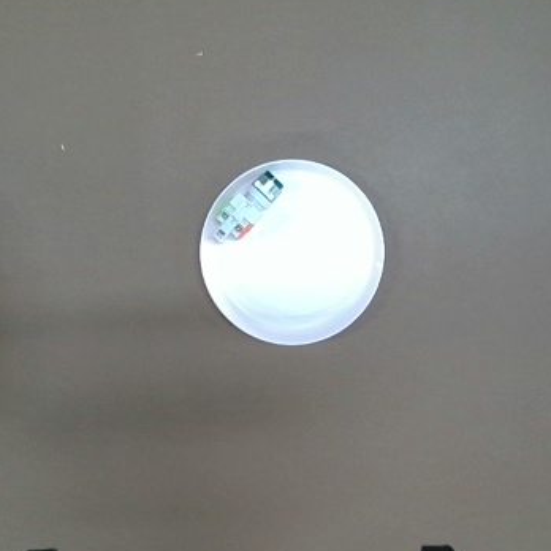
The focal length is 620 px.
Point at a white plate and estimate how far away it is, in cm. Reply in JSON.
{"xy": [293, 282], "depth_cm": 63.3}
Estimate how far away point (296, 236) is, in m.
0.624
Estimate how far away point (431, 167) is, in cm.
61.0
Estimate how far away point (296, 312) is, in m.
0.638
